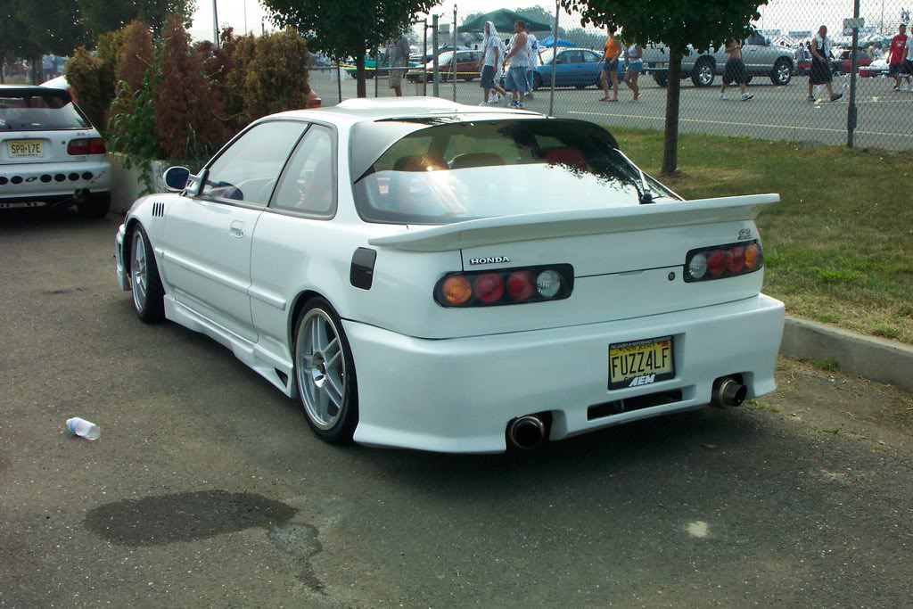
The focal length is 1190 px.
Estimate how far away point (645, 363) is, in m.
4.28
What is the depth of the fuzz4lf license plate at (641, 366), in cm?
428.8
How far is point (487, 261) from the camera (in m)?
4.02
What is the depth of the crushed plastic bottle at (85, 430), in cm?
486.8
